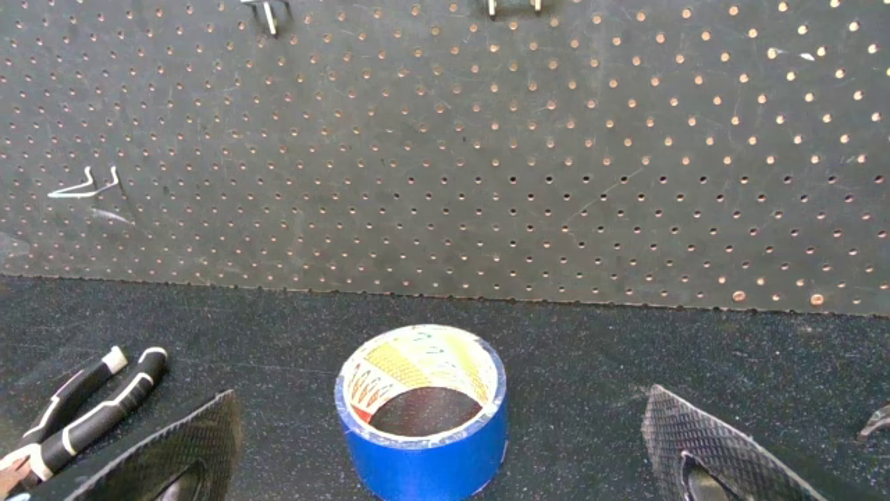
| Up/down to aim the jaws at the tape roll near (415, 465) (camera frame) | down |
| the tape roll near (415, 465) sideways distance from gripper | left 1.4 cm |
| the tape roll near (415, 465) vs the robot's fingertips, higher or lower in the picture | lower |
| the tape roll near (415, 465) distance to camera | 21.1 cm |
